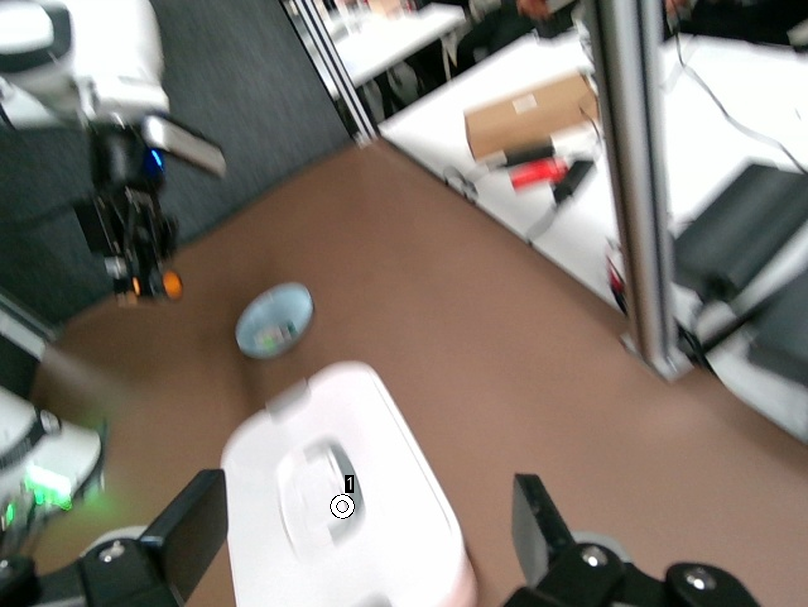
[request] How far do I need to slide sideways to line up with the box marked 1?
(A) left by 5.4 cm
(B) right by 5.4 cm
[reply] (A)
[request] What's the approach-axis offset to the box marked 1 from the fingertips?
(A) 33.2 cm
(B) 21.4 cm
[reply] (A)
